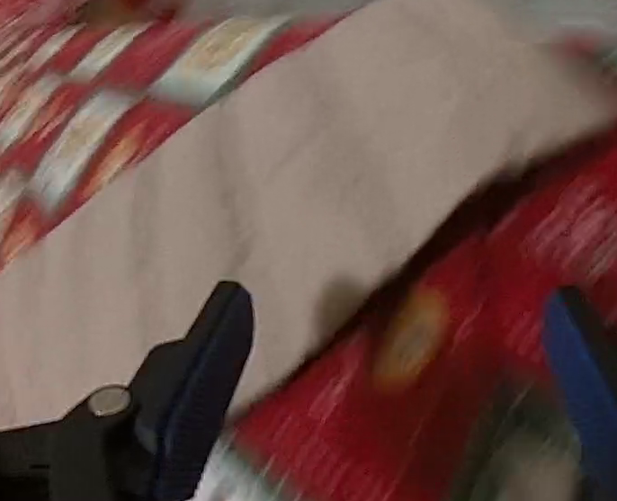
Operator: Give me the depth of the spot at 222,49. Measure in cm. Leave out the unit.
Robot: 31.4
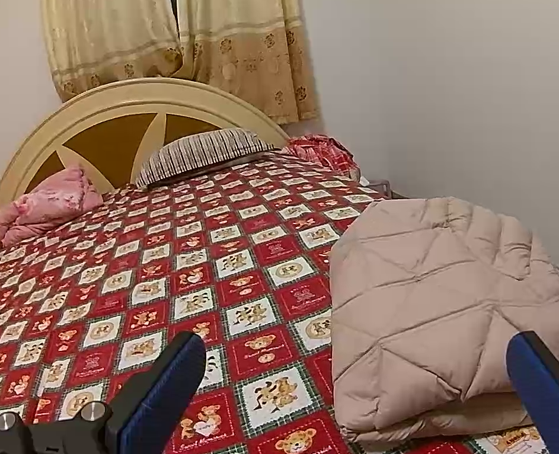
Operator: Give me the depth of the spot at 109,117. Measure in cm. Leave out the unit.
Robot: 163.8
